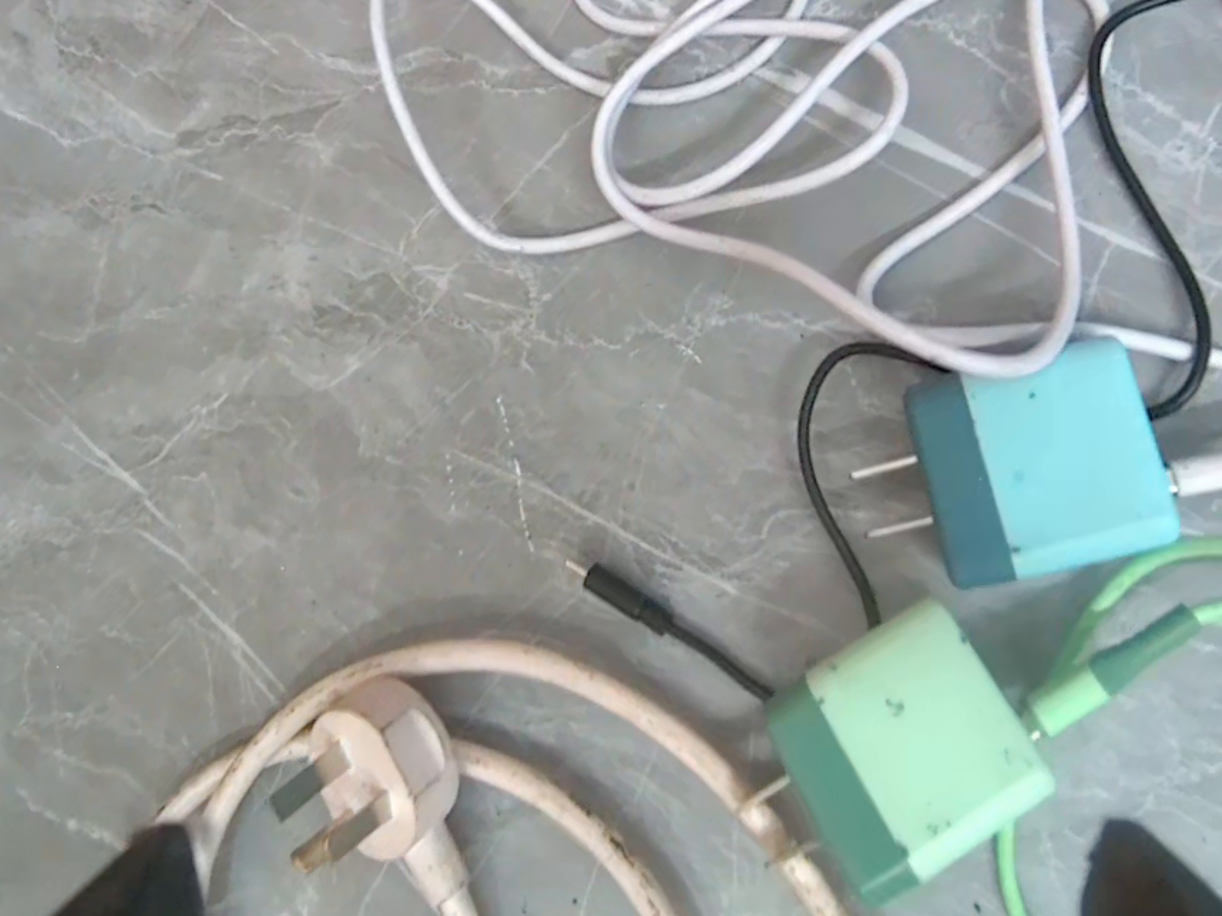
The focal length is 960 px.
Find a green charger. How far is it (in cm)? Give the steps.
Position in the image: (909, 751)
Opposite edges: (808, 816), (998, 688)
Span in the image = sqrt((998 - 808)^2 + (816 - 688)^2) = 229 px
Physical span ≈ 4.5 cm
Distance from the camera = focal length * physical span / span in the image = 960 * 4.5 / 229 = 18.9 cm
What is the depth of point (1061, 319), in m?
0.196
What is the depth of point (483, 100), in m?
0.287
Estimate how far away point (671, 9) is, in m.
0.273
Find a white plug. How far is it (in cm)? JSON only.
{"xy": [369, 782], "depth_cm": 22.6}
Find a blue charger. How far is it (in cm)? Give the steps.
Position in the image: (1043, 466)
Opposite edges: (929, 491), (1156, 437)
Span in the image = sqrt((1156 - 929)^2 + (491 - 437)^2) = 233 px
Physical span ≈ 4.4 cm
Distance from the camera = focal length * physical span / span in the image = 960 * 4.4 / 233 = 18.1 cm
